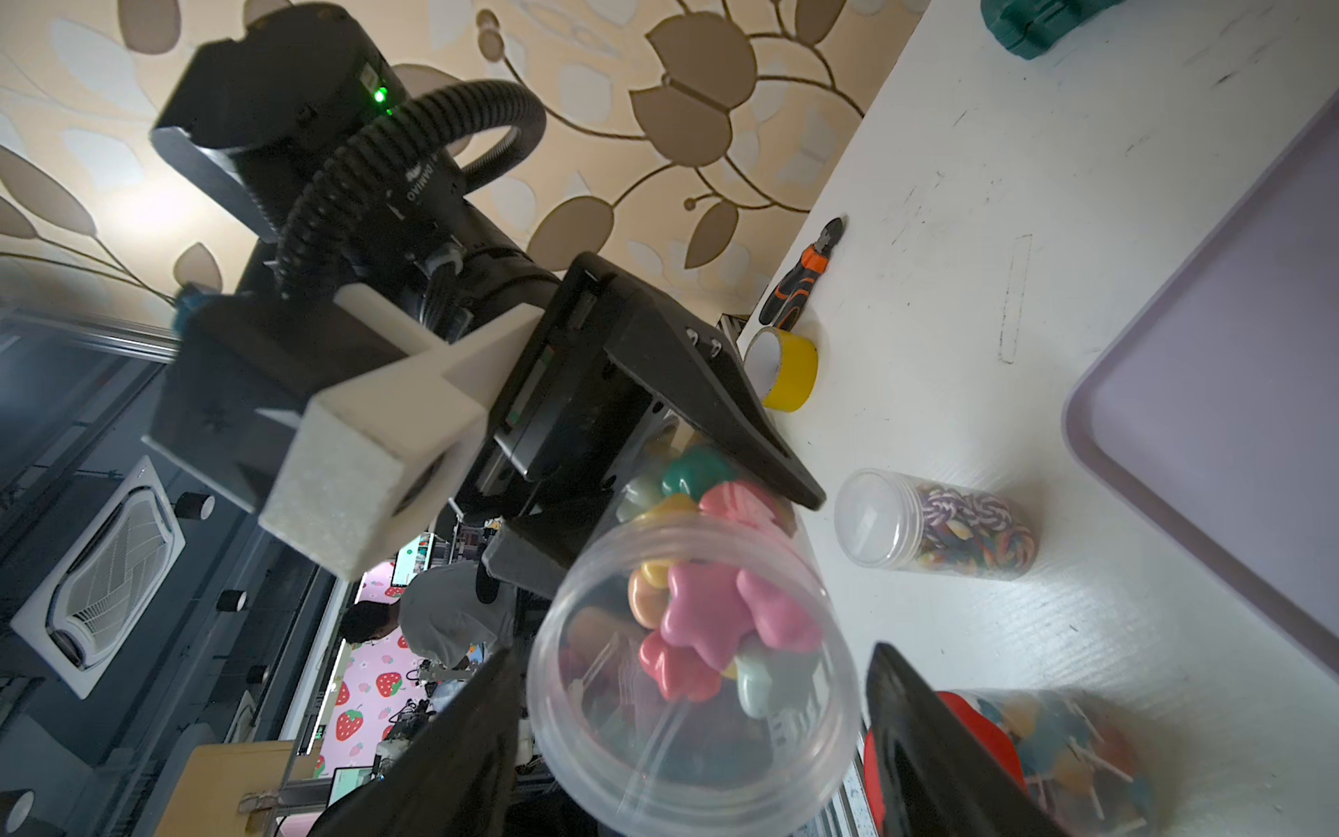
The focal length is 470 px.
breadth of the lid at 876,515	50 mm
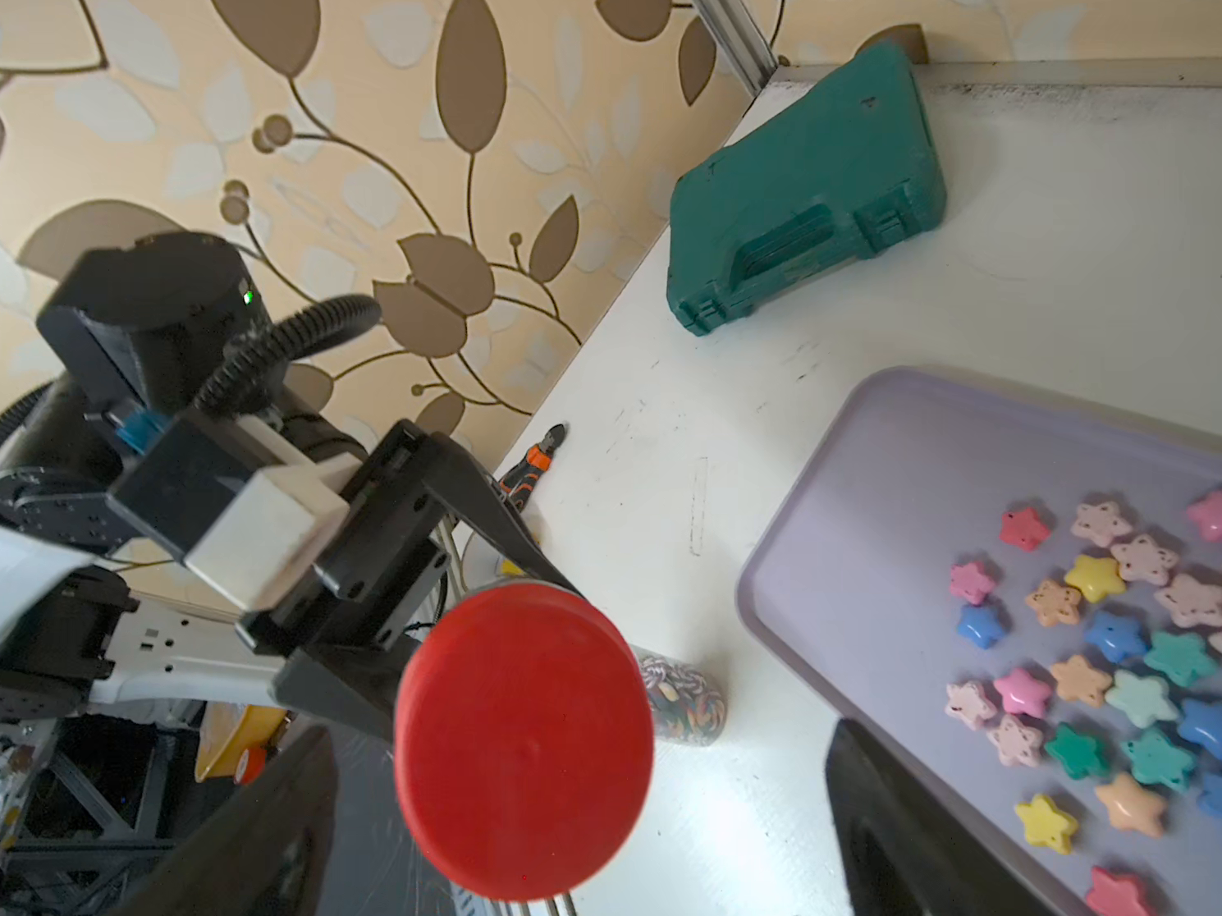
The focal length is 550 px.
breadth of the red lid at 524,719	61 mm
